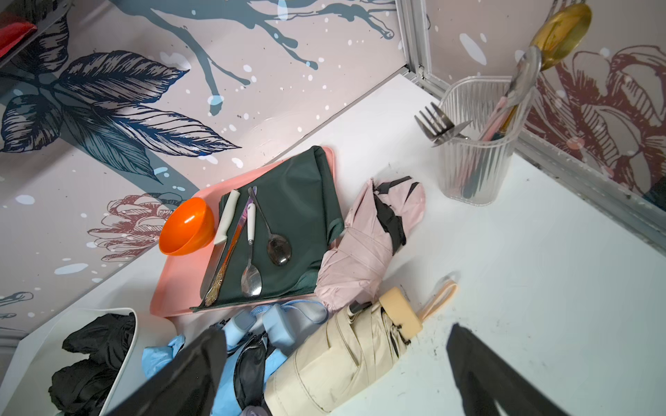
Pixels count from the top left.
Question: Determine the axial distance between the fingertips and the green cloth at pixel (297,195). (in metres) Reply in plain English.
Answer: Measured along the approach axis, the fingertips are short of the green cloth at pixel (297,195) by 0.317 metres.

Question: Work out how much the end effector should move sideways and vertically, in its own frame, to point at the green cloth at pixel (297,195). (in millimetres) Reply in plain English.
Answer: To line the gripper up with the green cloth at pixel (297,195) in its own frame, it should move 69 millimetres left and 84 millimetres down.

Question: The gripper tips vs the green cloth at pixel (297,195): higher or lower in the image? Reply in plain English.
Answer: The gripper tips are lower in the image.

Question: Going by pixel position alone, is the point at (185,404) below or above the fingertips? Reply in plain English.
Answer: The point at (185,404) appears below the fingertips in the image.

